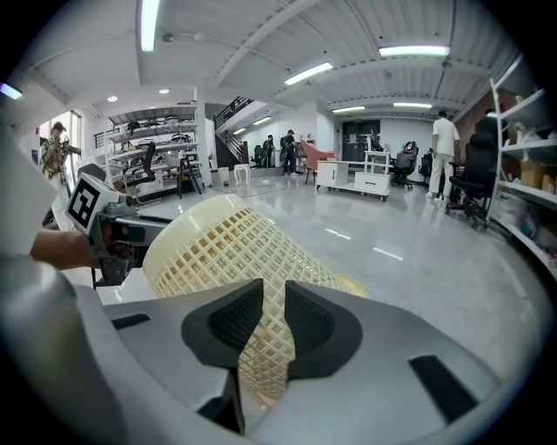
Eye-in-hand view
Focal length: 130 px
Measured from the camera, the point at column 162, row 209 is 1.416 m away.
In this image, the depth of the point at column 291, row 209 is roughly 1.163 m.
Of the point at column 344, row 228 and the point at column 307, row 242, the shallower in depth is the point at column 307, row 242.
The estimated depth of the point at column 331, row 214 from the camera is 1.016 m.
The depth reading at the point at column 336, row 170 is 1.639 m.
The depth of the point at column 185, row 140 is 2.305 m.
